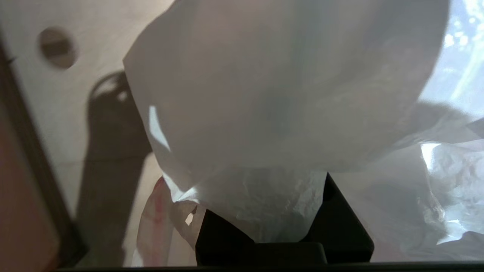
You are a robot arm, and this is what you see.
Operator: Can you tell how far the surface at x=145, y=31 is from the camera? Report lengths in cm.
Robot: 37.8 cm
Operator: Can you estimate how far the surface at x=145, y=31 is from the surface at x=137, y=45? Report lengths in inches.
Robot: 1.0 in
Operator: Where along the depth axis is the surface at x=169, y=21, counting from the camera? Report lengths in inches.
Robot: 14.4 in
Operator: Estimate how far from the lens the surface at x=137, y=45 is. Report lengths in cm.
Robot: 38.7 cm
